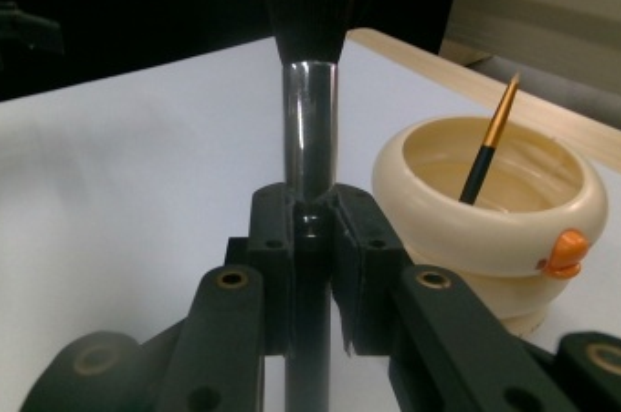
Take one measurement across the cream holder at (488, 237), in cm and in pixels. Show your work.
True size ~ 9.8 cm
Edge pixels: (413, 127), (572, 278)
Apparent size = sqrt((572 - 413)**2 + (278 - 127)**2) = 219 px
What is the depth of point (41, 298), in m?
0.268
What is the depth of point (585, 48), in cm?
125.3
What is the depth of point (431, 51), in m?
1.369
